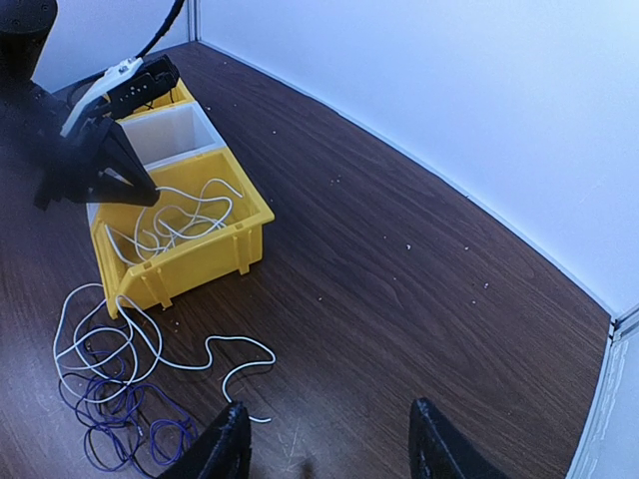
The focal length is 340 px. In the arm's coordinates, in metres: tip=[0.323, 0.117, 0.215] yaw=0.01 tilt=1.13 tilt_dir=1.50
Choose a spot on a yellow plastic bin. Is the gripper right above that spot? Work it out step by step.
Yellow plastic bin: at (232, 248)
Where the gripper would land: (289, 458)
Error right in the image ~ -0.066 m
Error up in the image ~ 0.181 m
Image right, in the arm's axes = (cos(yaw), sin(yaw)) = (cos(0.01), sin(0.01)) = (1.000, 0.010)
Image up, in the arm's axes = (-sin(yaw), cos(yaw)) = (-0.010, 1.000)
Move = error right * image right + error up * image up = -0.066 * (1.000, 0.010) + 0.181 * (-0.010, 1.000) = (-0.068, 0.180) m
Target = tip + move = (0.323, 0.117) + (-0.068, 0.180) = (0.255, 0.297) m
Length of the move = sqrt((-0.068)**2 + 0.180**2) = 0.192 m
Lined up (within 0.02 m)? 0.192 >= 0.02, so no
